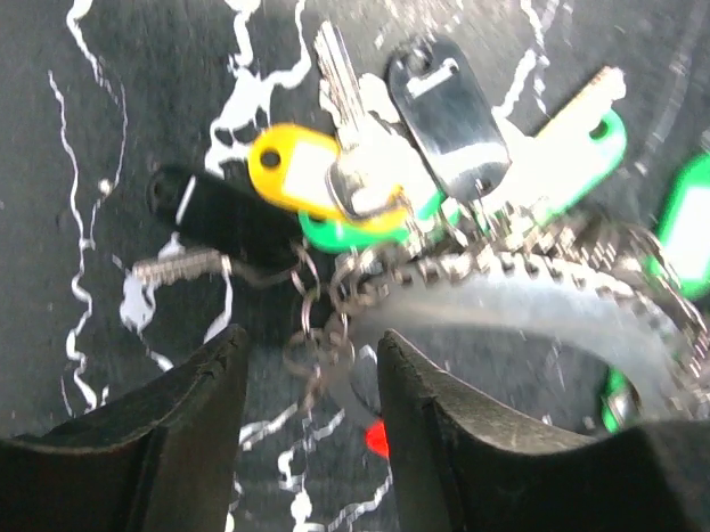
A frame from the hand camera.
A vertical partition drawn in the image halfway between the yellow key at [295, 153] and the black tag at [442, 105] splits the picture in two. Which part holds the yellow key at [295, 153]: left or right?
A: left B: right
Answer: A
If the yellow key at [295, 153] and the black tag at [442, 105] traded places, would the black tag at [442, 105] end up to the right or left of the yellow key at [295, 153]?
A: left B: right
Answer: A
